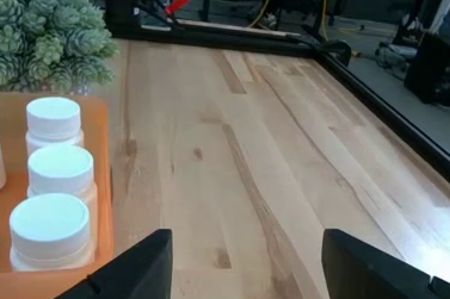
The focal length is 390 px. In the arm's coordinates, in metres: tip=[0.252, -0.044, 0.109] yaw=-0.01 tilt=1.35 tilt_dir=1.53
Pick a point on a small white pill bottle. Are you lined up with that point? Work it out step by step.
Small white pill bottle: at (53, 112)
Where the gripper would land if it went straight down: below the image
Error right in the image ~ -0.109 m
Error up in the image ~ 0.141 m
Image right, in the arm's axes = (cos(yaw), sin(yaw)) = (cos(-0.01), sin(-0.01)) = (1.000, -0.010)
Image up, in the arm's axes = (-sin(yaw), cos(yaw)) = (0.010, 1.000)
Move = error right * image right + error up * image up = -0.109 * (1.000, -0.010) + 0.141 * (0.010, 1.000) = (-0.108, 0.142) m
Target = tip + move = (0.252, -0.044) + (-0.108, 0.142) = (0.144, 0.098) m
Length of the move = sqrt((-0.108)**2 + 0.142**2) = 0.178 m
Lined up (within 0.02 m)? 0.178 >= 0.02, so no
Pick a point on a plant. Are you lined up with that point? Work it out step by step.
Plant: at (24, 41)
Where the gripper would land if it went straight down: below the image
Error right in the image ~ -0.167 m
Error up in the image ~ 0.244 m
Image right, in the arm's axes = (cos(yaw), sin(yaw)) = (cos(-0.01), sin(-0.01)) = (1.000, -0.010)
Image up, in the arm's axes = (-sin(yaw), cos(yaw)) = (0.010, 1.000)
Move = error right * image right + error up * image up = -0.167 * (1.000, -0.010) + 0.244 * (0.010, 1.000) = (-0.165, 0.246) m
Target = tip + move = (0.252, -0.044) + (-0.165, 0.246) = (0.087, 0.202) m
Length of the move = sqrt((-0.165)**2 + 0.246**2) = 0.296 m
Lined up (within 0.02 m)? 0.296 >= 0.02, so no
